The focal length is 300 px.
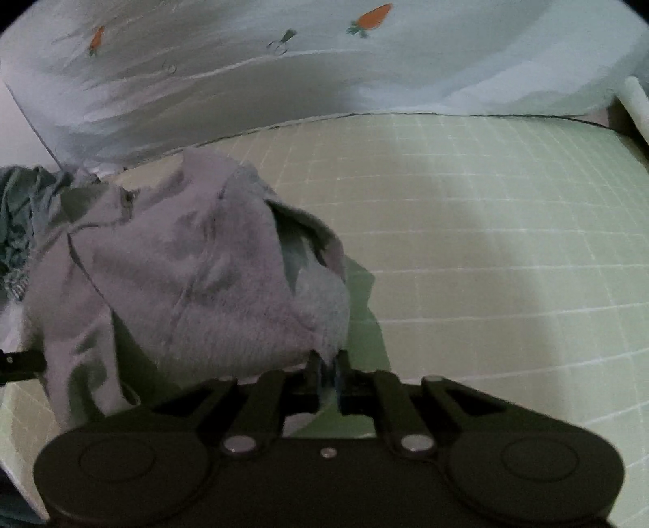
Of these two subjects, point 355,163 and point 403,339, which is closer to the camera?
point 403,339

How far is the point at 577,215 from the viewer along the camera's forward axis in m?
0.249

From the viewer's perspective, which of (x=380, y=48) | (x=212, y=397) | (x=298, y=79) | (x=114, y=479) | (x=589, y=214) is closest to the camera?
(x=114, y=479)

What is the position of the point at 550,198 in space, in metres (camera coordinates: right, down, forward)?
(0.244, -0.098, 0.270)

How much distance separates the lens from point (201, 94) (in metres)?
0.394

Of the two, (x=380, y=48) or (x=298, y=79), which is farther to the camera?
(x=298, y=79)

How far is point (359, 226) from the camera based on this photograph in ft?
0.941

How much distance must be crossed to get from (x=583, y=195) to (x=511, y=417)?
357 mm

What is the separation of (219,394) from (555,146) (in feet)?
1.638

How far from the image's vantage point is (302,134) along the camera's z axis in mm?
426

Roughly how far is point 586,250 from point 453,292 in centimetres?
16.0

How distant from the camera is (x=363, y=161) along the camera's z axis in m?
0.354

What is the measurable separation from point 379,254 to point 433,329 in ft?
0.273

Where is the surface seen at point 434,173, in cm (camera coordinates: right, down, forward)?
(11.5, -12.7, 31.9)

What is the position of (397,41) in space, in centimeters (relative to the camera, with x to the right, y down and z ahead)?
(8.7, -33.0, 31.1)

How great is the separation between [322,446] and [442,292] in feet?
0.645

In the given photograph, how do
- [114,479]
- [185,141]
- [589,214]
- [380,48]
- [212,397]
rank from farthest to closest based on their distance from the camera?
[185,141], [380,48], [589,214], [212,397], [114,479]

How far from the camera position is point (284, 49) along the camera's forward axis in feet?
1.080

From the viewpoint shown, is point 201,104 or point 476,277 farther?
point 201,104

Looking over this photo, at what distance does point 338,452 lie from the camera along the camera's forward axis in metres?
0.054

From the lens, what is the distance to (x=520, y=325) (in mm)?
200

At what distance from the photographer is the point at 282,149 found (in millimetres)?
408

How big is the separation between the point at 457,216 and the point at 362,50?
0.899 ft
